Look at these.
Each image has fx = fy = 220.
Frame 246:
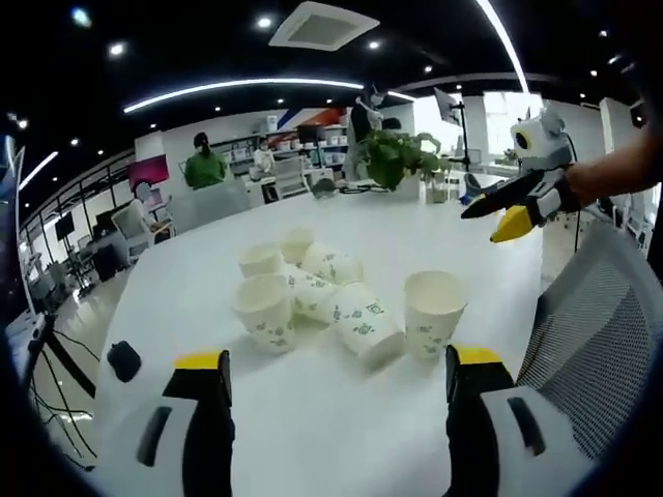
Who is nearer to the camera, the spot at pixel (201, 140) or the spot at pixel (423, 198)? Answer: the spot at pixel (423, 198)
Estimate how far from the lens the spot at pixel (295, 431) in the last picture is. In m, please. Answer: 0.151 meters
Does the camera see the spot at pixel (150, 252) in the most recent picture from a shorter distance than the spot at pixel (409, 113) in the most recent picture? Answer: yep
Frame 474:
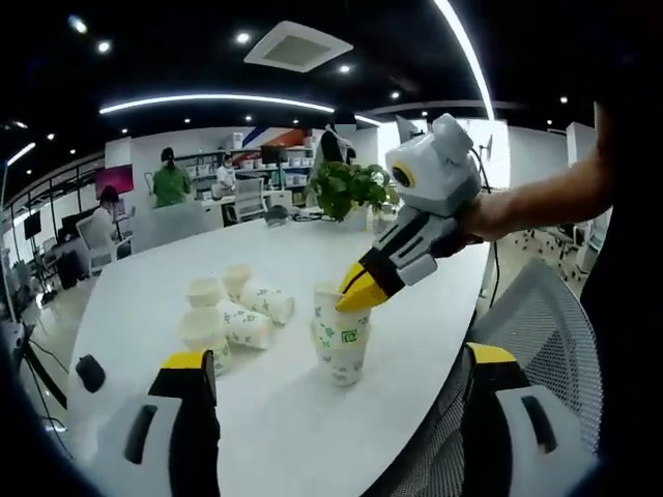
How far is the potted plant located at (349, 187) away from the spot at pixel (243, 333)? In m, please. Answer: 0.683 meters
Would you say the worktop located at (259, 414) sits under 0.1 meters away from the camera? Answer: nope
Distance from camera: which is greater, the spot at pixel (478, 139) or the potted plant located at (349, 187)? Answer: the spot at pixel (478, 139)
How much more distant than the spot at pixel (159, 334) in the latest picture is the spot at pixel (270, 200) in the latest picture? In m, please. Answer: 2.925 meters
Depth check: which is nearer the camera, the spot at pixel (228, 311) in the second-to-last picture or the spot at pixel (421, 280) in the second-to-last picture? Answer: the spot at pixel (421, 280) in the second-to-last picture
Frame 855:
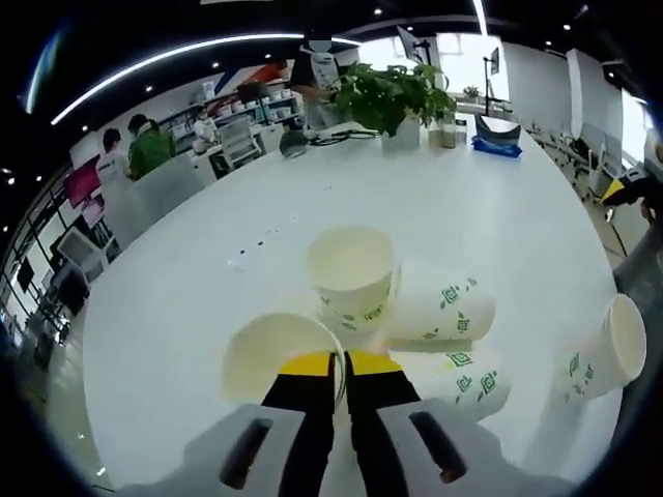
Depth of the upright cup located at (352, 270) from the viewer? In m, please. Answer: 0.153 meters
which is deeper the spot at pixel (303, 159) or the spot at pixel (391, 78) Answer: the spot at pixel (303, 159)
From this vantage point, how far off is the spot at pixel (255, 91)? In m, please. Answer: 2.971 meters
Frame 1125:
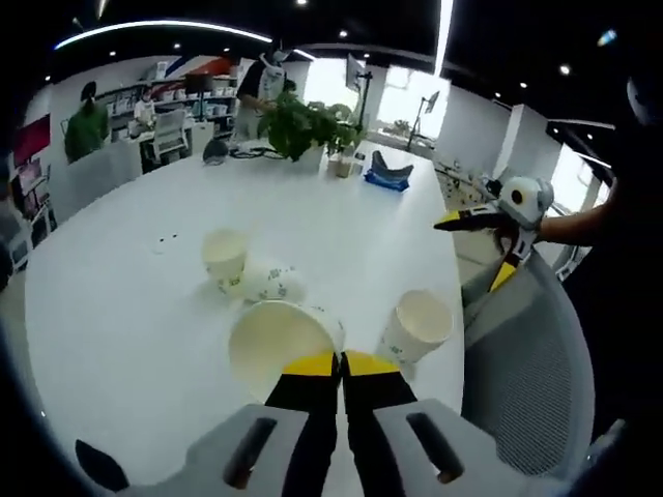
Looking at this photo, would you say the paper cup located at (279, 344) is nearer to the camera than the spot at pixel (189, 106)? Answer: yep
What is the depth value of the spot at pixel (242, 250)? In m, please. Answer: 0.272 meters
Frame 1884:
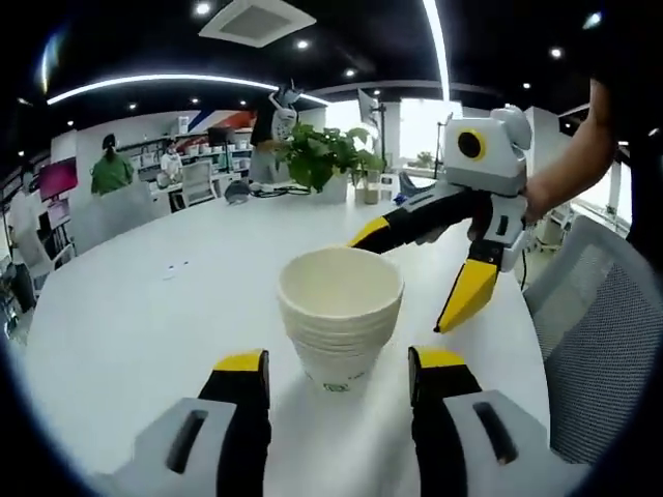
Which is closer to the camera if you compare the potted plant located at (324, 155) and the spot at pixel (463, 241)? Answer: the spot at pixel (463, 241)
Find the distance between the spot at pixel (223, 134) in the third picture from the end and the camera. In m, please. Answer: 2.173 meters
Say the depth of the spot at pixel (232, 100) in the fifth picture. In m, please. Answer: 4.396 meters
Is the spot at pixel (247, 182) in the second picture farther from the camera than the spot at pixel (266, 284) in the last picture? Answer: yep
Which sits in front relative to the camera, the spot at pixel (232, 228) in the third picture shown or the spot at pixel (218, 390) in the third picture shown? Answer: the spot at pixel (218, 390) in the third picture shown
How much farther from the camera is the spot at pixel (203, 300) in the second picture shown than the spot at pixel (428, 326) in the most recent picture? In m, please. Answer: 0.081 meters
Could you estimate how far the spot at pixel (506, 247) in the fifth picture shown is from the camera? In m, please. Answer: 0.117 meters
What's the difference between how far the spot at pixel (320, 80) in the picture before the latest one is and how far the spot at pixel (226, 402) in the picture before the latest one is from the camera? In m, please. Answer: 4.392 meters
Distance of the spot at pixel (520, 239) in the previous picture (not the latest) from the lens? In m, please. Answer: 0.240 meters
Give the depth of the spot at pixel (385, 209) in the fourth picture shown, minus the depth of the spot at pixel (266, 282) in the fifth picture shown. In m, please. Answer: 0.325 meters
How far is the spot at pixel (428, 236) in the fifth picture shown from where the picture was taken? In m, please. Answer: 0.196 meters
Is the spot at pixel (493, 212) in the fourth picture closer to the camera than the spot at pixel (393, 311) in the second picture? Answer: yep
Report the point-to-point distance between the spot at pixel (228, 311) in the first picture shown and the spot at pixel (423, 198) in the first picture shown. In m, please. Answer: 0.842 meters
